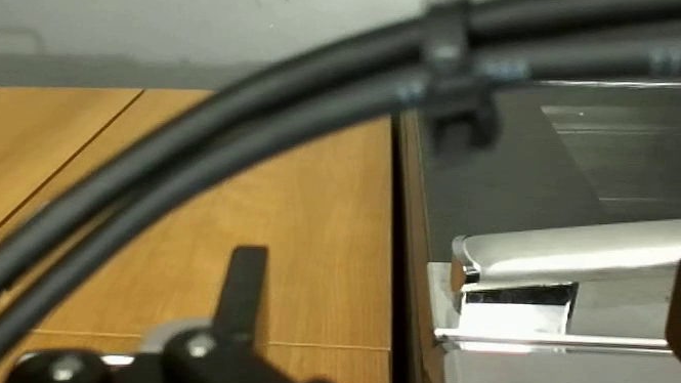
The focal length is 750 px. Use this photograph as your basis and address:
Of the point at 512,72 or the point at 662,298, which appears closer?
the point at 512,72

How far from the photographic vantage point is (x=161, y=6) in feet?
3.880

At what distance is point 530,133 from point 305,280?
0.718ft

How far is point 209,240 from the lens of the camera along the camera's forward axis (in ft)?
2.145

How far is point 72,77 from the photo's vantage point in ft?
4.098

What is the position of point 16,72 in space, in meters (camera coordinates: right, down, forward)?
(-0.542, -0.200, 1.259)

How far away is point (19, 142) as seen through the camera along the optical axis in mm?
900

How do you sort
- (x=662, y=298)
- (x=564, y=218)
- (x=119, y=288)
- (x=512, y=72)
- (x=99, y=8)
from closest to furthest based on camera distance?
(x=512, y=72), (x=662, y=298), (x=564, y=218), (x=119, y=288), (x=99, y=8)

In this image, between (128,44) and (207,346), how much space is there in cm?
117.4

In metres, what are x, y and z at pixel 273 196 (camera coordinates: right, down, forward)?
(-0.066, 0.005, 0.739)

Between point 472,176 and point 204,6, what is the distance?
30.07 inches

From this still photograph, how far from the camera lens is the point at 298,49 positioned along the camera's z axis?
118.2 cm

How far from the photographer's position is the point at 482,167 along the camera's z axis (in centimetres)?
55.0

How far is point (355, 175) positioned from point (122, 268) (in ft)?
0.893

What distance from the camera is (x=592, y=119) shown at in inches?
25.58

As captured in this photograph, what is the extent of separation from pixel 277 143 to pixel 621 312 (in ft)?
1.004

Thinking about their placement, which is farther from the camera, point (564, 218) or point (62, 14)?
point (62, 14)

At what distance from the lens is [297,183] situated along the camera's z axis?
767mm

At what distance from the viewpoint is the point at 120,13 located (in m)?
1.196

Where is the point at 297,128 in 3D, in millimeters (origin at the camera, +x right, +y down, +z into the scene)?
(-6, -8, 101)

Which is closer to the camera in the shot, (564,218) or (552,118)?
(564,218)

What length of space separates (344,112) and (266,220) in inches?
23.24

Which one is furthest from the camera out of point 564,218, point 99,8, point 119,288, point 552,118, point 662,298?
point 99,8
